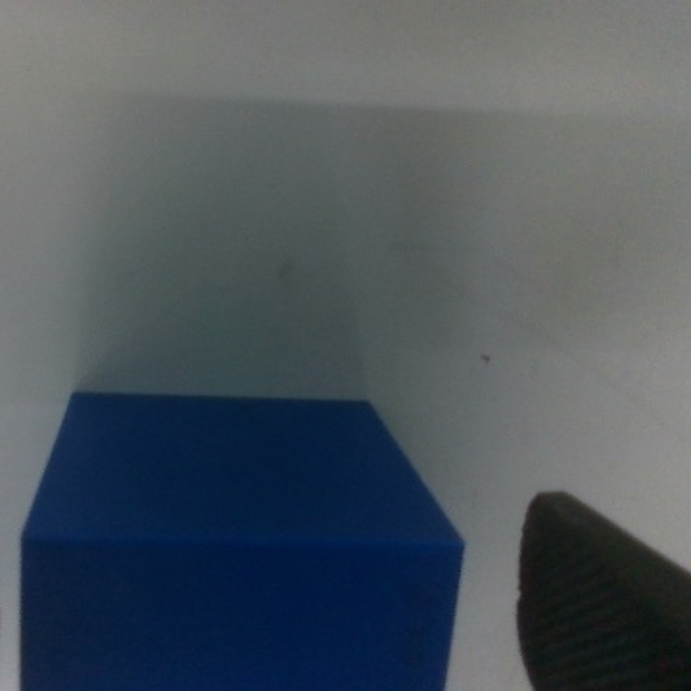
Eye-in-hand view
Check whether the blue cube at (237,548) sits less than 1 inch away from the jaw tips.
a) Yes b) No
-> a) Yes
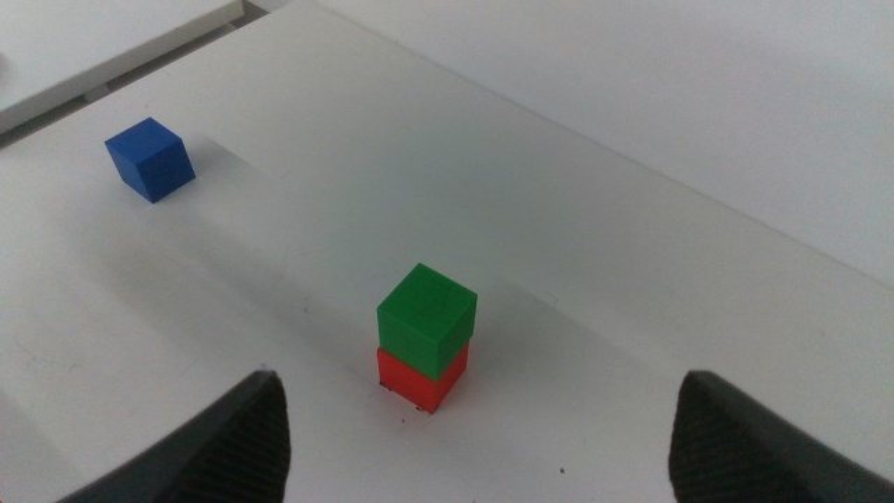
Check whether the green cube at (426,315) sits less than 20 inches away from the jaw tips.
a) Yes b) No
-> a) Yes
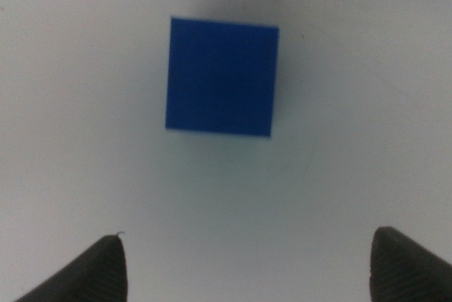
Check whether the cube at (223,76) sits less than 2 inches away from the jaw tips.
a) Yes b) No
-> b) No
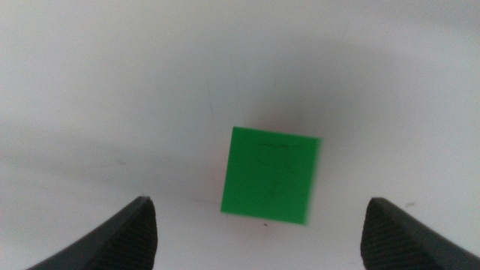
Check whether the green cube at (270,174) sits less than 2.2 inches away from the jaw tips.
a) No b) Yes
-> a) No
